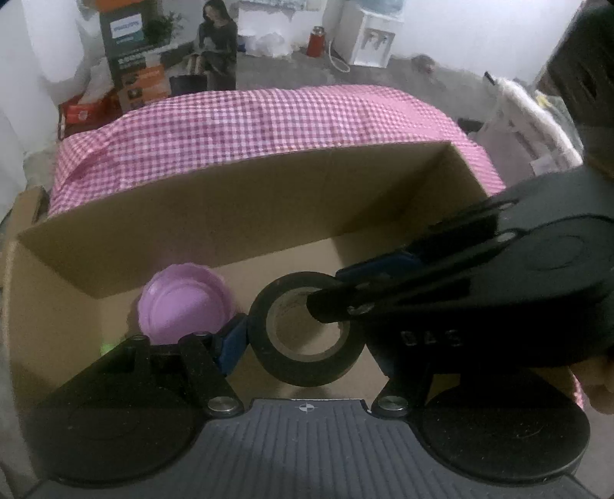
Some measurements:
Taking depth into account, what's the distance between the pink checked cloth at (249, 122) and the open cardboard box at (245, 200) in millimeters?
170 millimetres
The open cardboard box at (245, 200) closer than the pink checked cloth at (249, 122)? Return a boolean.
True
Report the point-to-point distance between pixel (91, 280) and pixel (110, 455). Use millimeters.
179 millimetres
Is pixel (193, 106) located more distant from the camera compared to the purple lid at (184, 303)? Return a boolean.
True
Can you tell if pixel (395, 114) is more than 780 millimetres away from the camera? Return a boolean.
False
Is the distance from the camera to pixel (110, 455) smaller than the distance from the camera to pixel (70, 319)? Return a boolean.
True
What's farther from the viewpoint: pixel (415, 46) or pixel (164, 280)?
Pixel (415, 46)
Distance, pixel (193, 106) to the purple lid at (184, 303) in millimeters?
216 millimetres
